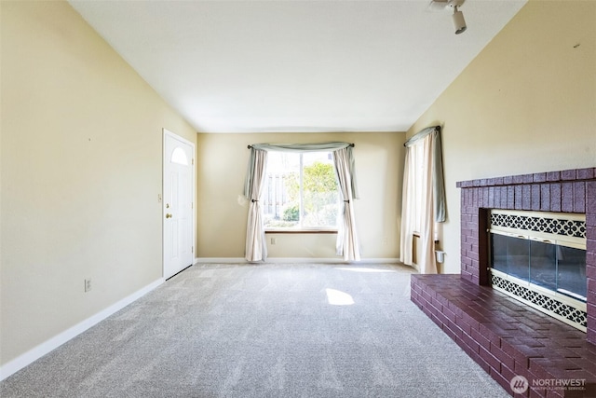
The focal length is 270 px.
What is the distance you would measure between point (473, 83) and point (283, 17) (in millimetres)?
2017

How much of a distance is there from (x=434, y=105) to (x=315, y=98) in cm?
161

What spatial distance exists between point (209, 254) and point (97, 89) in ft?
10.3

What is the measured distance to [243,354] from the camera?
190 cm

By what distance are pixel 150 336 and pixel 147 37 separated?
2.49 metres

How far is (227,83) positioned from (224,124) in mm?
1386

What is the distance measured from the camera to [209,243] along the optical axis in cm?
482

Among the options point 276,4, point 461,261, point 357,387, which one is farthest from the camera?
point 461,261

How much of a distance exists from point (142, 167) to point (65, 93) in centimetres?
111

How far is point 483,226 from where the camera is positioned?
253cm

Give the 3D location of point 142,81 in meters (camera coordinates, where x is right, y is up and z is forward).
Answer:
(-1.74, 1.31, 3.03)

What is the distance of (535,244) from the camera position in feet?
6.61

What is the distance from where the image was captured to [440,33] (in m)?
2.28

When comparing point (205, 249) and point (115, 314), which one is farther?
point (205, 249)

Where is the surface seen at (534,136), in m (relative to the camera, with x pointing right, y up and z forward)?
(1.78, 0.47, 2.04)

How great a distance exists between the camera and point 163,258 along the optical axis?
3572mm

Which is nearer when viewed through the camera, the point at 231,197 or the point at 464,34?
the point at 464,34

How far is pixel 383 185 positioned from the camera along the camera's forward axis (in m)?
4.78

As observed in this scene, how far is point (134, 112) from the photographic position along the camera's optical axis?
2922mm

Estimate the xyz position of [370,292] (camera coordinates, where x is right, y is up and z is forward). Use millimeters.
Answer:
(849, -1096, 3191)

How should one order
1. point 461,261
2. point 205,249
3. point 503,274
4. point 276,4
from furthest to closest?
1. point 205,249
2. point 461,261
3. point 503,274
4. point 276,4

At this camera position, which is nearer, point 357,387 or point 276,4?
point 357,387

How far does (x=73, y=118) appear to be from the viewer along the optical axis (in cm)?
211
